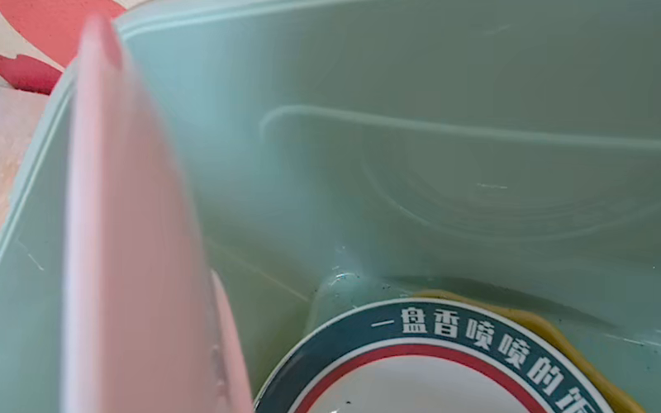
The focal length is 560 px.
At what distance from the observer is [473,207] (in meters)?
0.216

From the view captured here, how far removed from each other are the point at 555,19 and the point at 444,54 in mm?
26

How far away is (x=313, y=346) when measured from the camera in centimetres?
28.7

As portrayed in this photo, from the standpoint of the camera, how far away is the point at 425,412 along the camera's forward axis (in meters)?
0.266

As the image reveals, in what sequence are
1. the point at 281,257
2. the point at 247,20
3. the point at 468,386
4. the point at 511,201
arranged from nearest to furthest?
the point at 247,20 < the point at 511,201 < the point at 468,386 < the point at 281,257

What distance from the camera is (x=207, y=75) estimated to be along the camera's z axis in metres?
0.194

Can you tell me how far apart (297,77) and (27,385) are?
141 millimetres

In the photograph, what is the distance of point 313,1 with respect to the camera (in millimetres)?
152

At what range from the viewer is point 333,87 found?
0.589ft

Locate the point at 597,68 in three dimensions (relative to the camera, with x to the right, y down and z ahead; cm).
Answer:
(5.8, -2.8, 14.1)

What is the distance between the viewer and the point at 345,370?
28.2 cm

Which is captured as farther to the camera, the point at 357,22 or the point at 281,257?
the point at 281,257

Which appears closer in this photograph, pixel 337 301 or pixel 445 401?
pixel 445 401

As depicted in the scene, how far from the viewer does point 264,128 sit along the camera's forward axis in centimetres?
21.3

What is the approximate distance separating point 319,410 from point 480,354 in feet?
0.273

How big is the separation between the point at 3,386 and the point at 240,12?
0.144 metres

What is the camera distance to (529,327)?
25.5 cm

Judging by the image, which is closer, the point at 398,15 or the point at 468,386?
the point at 398,15

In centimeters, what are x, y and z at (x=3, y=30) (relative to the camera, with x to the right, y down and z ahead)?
(-30.7, -15.5, 49.5)

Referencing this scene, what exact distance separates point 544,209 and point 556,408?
0.086 metres

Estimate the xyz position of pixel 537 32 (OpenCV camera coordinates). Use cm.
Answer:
(4.4, -3.5, 13.8)

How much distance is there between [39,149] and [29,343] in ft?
0.217

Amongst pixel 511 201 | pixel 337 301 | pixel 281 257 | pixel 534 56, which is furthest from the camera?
pixel 337 301
